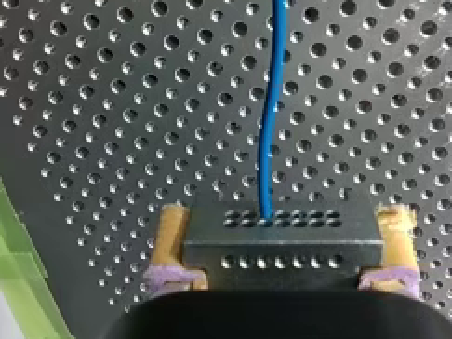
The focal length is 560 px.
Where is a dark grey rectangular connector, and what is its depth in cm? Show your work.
Location: (300, 250)
Edges: (185, 244), (382, 244)
Apparent span = 382 - 185 = 197 px
Real span ≈ 3.9 cm
Distance = focal length · real span / apparent span = 560 · 3.9 / 197 = 11.1 cm
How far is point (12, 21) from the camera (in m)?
0.315
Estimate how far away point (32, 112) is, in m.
0.344
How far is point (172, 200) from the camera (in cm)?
37.3
